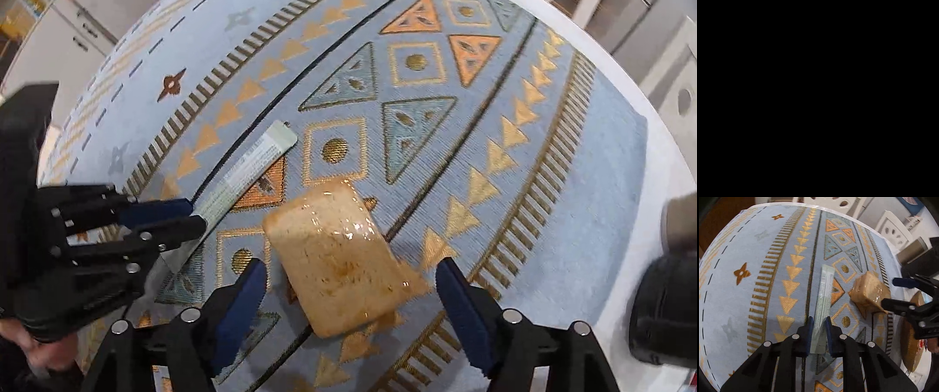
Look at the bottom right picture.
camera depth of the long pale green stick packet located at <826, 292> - 14.5 cm
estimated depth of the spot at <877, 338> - 15.2 cm
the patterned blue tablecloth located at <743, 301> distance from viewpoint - 10.7 cm
